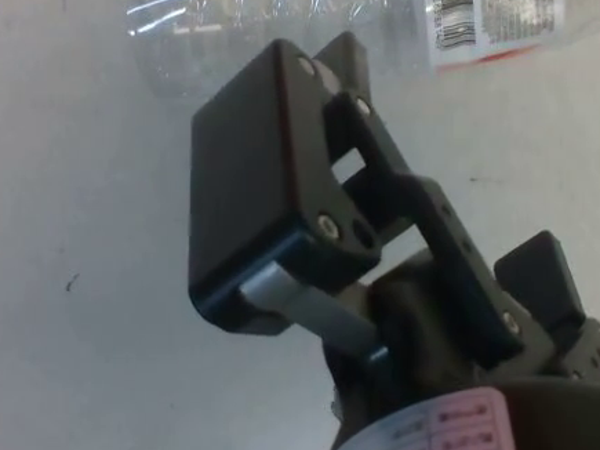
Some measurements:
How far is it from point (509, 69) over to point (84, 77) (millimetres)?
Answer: Around 189 mm, point to point.
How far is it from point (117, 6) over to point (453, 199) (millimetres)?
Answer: Around 187 mm, point to point.
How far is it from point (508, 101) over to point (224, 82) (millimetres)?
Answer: Around 148 mm, point to point.
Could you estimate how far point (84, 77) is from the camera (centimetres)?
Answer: Somewhere near 38 cm.
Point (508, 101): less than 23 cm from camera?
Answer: no
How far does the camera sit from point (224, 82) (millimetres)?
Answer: 312 mm or so.
